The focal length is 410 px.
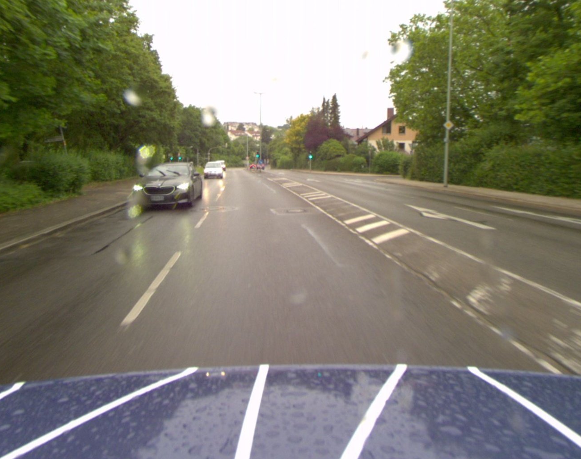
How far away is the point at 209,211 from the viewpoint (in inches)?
520

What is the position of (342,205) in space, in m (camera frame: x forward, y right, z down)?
(14.31, 1.77, -0.90)

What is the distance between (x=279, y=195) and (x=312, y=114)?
181ft

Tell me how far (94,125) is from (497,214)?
3054cm

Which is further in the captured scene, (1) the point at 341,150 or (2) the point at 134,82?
(1) the point at 341,150

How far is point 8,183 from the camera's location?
1316cm

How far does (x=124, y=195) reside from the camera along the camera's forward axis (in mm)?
18210

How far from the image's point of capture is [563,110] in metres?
15.5

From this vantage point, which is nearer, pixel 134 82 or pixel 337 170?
pixel 134 82

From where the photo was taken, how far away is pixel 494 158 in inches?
794

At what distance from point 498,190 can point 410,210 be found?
9.34 metres

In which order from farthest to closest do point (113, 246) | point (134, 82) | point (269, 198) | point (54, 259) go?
point (134, 82)
point (269, 198)
point (113, 246)
point (54, 259)

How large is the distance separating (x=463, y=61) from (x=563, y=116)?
8365mm

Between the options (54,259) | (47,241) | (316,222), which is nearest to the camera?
(54,259)

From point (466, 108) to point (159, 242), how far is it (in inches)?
964

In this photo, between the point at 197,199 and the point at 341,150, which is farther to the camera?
the point at 341,150

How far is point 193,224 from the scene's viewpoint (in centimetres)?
1053

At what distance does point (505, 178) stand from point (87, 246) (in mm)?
17984

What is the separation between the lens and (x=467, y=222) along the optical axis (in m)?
11.1

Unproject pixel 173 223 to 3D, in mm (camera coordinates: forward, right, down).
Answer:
(10710, -3122, -178)

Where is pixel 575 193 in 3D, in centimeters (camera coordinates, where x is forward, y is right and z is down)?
(1559, 1040, -143)

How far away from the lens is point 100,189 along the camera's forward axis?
20975 millimetres

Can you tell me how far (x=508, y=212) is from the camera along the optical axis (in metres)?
13.9
